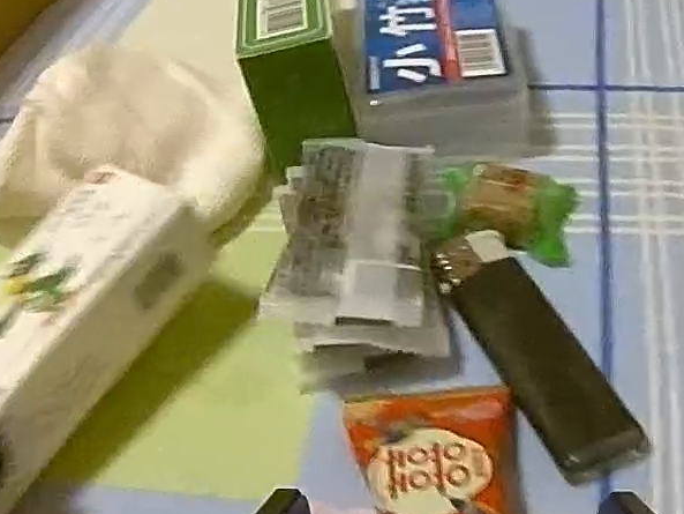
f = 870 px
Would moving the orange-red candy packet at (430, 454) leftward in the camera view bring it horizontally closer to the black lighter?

No

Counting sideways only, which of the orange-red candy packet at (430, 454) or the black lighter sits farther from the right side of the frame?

The orange-red candy packet

